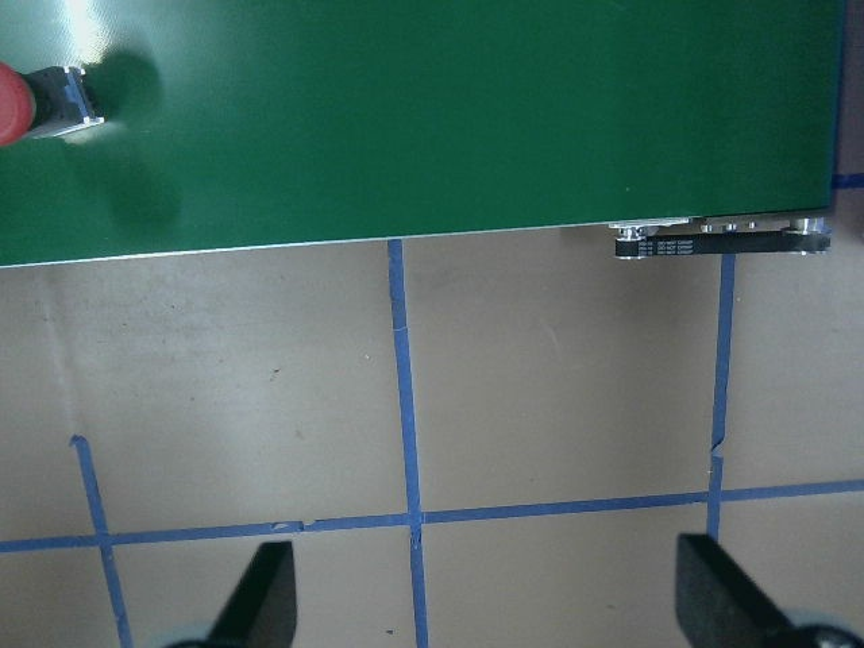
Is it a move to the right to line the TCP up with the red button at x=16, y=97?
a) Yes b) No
b) No
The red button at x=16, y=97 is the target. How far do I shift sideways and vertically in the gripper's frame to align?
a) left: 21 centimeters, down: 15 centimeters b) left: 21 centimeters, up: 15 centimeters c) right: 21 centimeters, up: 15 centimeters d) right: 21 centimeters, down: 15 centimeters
b) left: 21 centimeters, up: 15 centimeters
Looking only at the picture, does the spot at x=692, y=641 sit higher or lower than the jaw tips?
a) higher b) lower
b) lower
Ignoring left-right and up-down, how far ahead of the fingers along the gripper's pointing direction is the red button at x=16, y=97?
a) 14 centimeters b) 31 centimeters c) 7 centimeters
a) 14 centimeters
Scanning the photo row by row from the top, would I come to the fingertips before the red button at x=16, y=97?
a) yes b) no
b) no
